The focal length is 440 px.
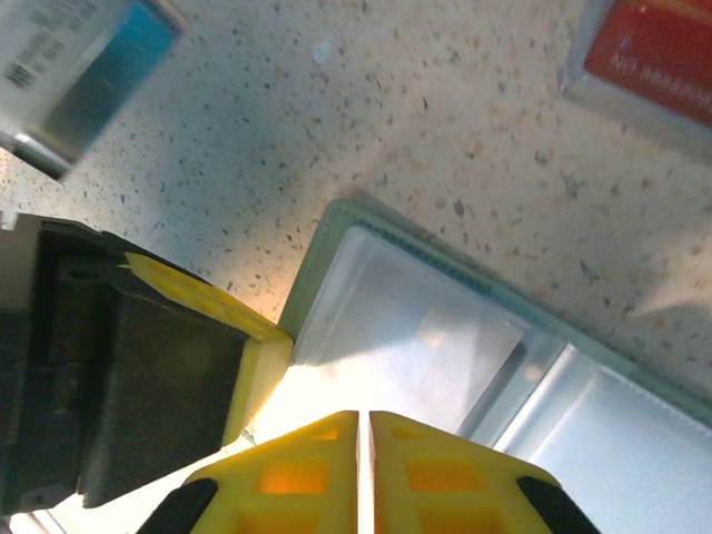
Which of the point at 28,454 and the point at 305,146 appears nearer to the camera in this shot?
the point at 28,454

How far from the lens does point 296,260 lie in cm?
16.2

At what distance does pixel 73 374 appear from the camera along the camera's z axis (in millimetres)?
100

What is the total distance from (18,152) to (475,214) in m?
0.111

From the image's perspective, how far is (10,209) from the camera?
0.243m

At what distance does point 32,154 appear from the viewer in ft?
0.257

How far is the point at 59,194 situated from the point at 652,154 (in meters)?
0.254

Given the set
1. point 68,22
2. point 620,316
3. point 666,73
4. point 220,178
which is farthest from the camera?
point 220,178

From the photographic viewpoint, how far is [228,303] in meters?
0.147

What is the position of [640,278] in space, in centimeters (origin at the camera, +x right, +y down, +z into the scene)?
(7.5, 0.2, 11.4)

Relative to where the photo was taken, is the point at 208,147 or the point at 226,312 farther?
the point at 208,147

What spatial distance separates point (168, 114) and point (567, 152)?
0.155m

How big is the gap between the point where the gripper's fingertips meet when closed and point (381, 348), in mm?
47

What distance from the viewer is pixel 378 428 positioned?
0.079 metres

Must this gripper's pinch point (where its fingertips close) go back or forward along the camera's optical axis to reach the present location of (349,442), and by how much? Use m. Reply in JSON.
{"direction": "back", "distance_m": 0.018}

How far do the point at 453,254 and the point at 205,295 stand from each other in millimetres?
79

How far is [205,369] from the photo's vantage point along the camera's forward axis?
0.114 meters

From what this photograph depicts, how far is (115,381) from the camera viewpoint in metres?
0.101

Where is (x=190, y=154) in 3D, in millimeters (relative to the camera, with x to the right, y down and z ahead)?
(-69, -48, 179)

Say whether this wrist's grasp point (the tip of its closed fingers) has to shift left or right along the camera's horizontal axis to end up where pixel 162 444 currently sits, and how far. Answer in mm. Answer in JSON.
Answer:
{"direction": "left", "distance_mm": 52}

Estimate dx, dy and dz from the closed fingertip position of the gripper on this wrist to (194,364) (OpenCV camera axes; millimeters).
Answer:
(-43, -11, 18)

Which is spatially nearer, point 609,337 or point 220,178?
point 609,337

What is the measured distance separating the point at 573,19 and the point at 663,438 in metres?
0.112

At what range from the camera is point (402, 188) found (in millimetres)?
141

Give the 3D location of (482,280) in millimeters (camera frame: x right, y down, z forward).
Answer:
(38, 3, 132)

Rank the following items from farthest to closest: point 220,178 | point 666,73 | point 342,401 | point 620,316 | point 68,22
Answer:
point 220,178, point 342,401, point 620,316, point 666,73, point 68,22

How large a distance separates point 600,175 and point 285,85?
0.354 ft
